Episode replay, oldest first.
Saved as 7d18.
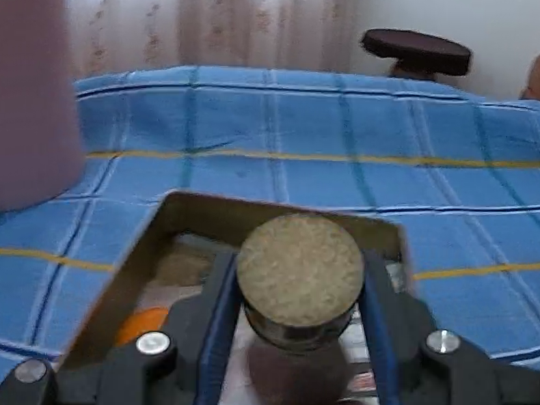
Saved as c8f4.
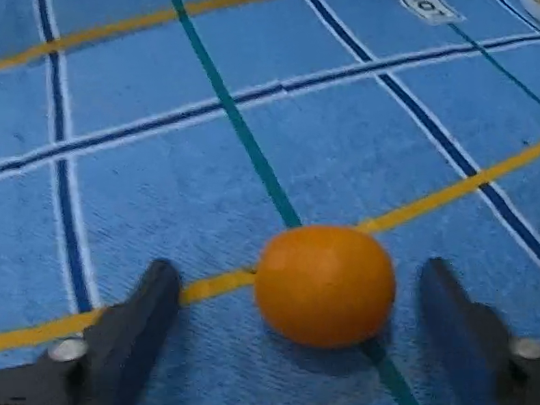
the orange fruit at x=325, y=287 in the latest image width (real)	1.5 inches
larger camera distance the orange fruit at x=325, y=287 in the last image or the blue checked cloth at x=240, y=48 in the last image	the blue checked cloth
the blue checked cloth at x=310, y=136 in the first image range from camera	16.2 inches
